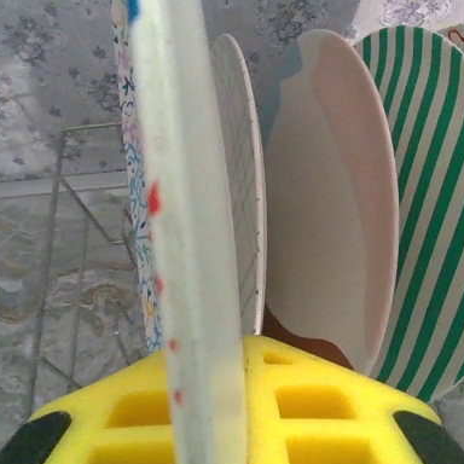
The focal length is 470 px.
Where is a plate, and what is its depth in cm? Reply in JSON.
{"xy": [448, 137], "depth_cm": 25.9}
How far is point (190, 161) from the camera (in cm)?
5.7
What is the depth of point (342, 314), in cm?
25.4
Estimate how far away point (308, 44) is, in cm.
31.1
